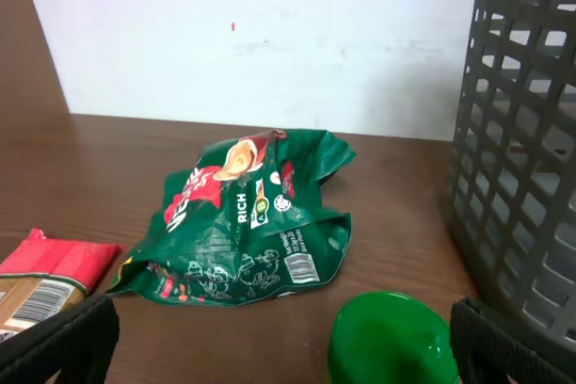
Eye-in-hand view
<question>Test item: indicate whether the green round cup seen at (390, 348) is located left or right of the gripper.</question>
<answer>I'd say right.</answer>
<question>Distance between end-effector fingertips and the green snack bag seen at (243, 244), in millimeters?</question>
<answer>180 mm away.</answer>
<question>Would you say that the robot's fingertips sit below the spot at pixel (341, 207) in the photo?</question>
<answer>Yes.</answer>
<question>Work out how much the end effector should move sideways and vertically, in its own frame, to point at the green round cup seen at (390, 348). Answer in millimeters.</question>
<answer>It's 57 mm right and 80 mm down in the gripper's frame.</answer>
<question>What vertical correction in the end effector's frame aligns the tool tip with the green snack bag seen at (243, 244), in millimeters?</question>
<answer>Shift 85 mm down.</answer>
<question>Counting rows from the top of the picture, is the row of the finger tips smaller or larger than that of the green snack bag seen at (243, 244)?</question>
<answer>The row number is larger for the finger tips.</answer>
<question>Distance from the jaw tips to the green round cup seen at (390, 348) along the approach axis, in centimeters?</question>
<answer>Still 5.5 cm.</answer>
